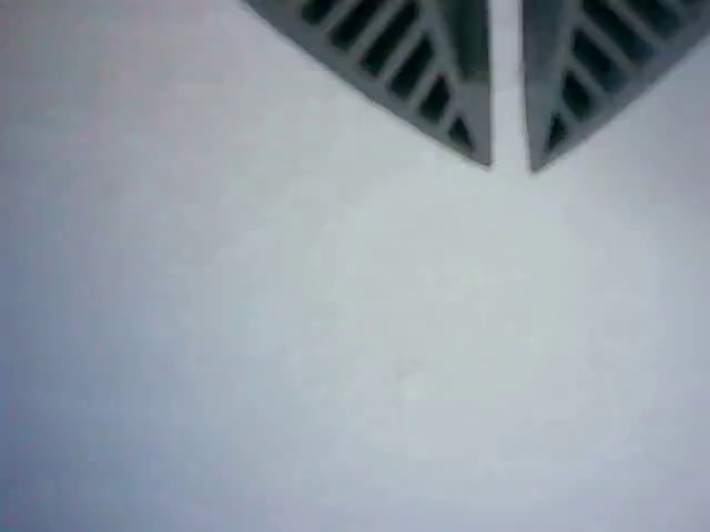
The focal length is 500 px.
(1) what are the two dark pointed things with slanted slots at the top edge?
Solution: the gripper's fingers
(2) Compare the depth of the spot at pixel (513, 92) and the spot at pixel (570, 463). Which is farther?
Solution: the spot at pixel (513, 92)
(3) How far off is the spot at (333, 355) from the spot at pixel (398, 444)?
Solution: about 35 mm
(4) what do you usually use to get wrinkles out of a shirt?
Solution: an iron
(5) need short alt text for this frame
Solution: Gripper fingertips over a plain pale surface
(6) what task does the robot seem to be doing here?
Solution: No clear task is visible; the gripper is just over a blank pale surface.
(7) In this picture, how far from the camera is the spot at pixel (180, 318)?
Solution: about 165 mm
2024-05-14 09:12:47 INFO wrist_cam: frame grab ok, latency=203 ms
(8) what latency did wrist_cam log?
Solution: 203 ms
